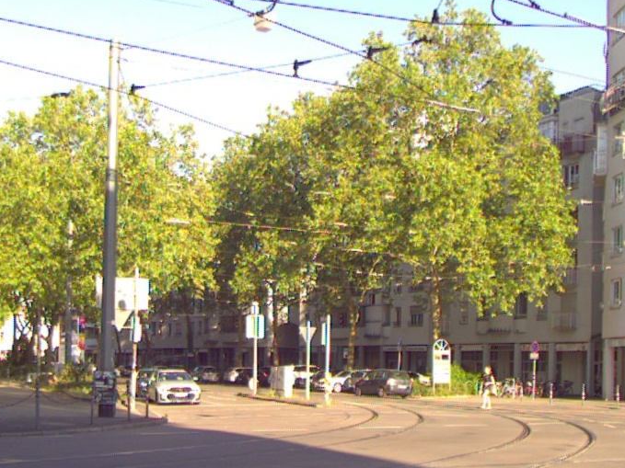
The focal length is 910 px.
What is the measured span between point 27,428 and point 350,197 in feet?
117

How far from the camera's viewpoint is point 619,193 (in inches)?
2042

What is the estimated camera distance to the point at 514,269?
55.6 m

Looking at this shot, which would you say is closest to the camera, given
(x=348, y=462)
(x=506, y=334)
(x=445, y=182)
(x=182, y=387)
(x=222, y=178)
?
(x=348, y=462)

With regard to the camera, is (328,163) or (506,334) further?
(506,334)

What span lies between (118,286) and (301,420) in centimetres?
1129

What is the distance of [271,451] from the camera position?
1409cm

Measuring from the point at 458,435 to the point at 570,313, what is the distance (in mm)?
45263

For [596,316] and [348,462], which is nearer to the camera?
[348,462]

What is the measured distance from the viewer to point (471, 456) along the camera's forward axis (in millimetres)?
14212

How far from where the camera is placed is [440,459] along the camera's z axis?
44.8ft

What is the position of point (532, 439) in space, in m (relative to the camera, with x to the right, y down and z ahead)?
(4.26, 3.87, 17.90)

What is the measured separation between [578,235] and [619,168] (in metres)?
10.6

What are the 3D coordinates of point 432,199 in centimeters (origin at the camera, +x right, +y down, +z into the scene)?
(598, -156, 4776)

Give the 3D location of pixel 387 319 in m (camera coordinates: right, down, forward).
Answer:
(6.32, 7.20, 79.39)

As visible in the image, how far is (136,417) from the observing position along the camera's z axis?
22.5 meters

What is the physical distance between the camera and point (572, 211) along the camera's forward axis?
205ft

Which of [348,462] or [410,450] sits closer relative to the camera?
[348,462]

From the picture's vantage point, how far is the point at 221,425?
66.6ft

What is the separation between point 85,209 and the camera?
106 feet

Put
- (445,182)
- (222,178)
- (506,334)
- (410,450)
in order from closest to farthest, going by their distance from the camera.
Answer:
1. (410,450)
2. (445,182)
3. (506,334)
4. (222,178)

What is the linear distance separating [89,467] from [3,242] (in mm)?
38342

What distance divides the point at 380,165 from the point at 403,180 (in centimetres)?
448
